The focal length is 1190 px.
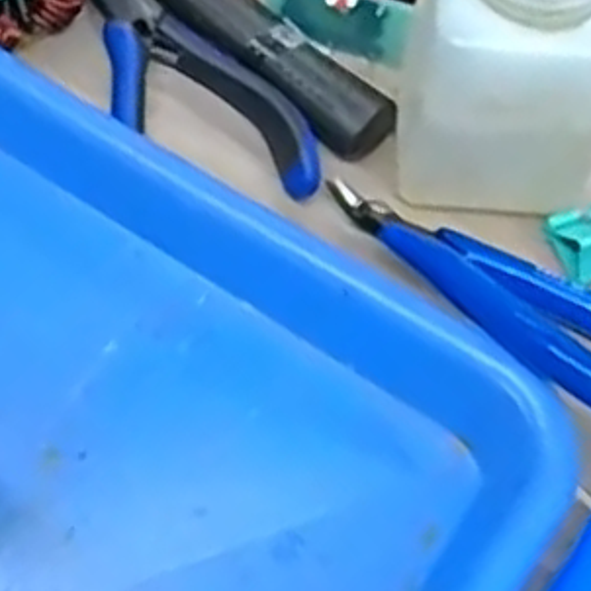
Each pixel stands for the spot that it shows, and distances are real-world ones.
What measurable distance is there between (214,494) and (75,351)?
0.194 ft

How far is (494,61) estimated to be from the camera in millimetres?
318

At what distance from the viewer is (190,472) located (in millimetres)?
333

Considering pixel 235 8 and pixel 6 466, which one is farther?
pixel 235 8

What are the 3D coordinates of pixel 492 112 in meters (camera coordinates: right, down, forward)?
(0.054, -0.051, 0.334)

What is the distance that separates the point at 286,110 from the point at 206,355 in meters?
0.084

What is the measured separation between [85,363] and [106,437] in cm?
2.4

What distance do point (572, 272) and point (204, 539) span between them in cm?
13.3

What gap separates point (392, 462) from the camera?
336mm

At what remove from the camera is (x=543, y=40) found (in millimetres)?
313

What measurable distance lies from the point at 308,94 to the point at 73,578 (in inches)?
6.42

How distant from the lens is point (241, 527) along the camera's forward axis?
1.075 feet

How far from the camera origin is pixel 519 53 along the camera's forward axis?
31.5cm

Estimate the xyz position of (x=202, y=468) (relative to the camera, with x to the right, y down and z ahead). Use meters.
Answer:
(-0.026, 0.047, 0.334)

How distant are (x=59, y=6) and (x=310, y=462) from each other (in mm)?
177

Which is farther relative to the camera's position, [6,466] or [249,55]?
[249,55]

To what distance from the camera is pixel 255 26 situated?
392 mm

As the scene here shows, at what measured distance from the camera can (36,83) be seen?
365mm

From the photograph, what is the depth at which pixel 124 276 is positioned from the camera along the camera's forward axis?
1.184ft

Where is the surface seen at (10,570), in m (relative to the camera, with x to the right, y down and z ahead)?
(-0.075, 0.072, 0.321)
